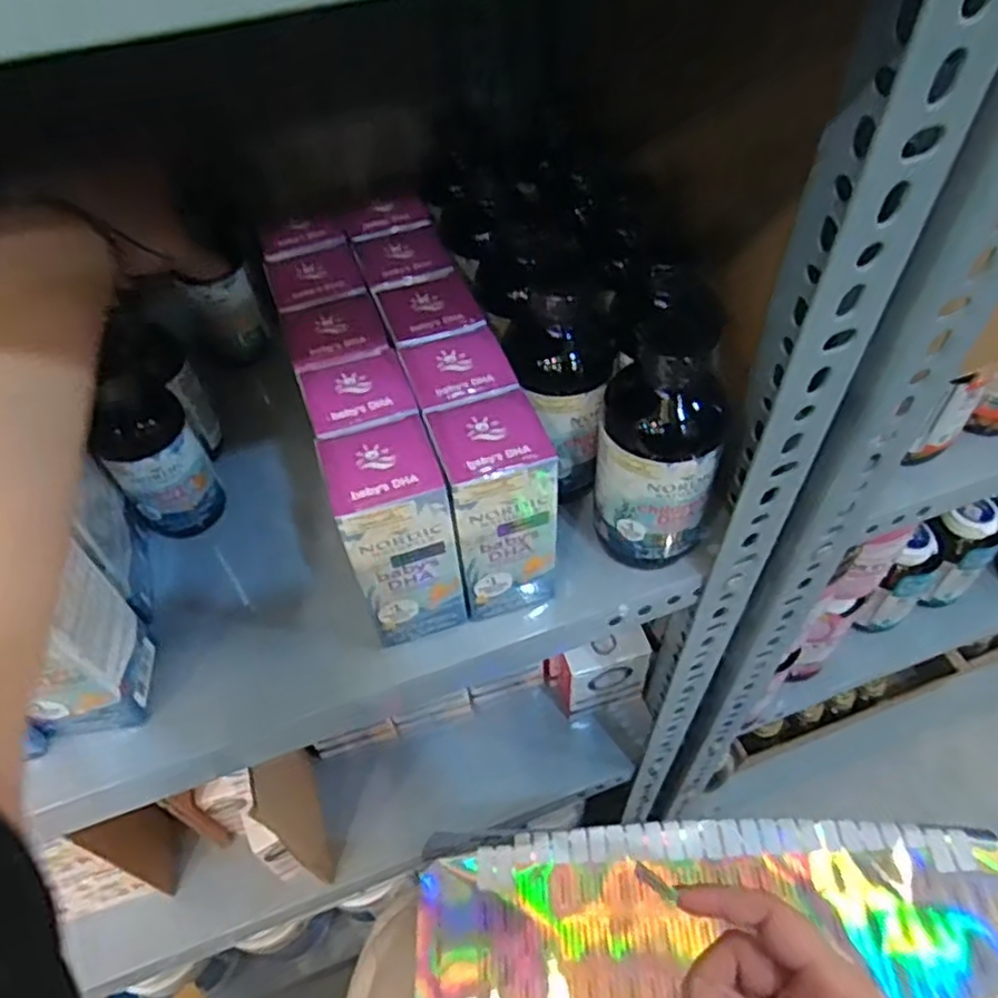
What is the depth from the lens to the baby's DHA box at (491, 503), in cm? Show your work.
Edge pixels: (483, 399), (533, 606)
Actual span across the line of sight: about 10.3 cm
Span in the image = sqrt((533 - 483)^2 + (606 - 399)^2) = 213 px
Focal length: about 740 px
Distance = focal length * actual span / span in the image = 740 * 10.3 / 213 = 35.8 cm
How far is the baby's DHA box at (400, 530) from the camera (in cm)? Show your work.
Edge pixels: (371, 428), (424, 636)
Actual span across the line of sight: about 10.2 cm
Span in the image = sqrt((424 - 371)^2 + (636 - 428)^2) = 215 px
Distance = focal length * actual span / span in the image = 740 * 10.2 / 215 = 35.1 cm
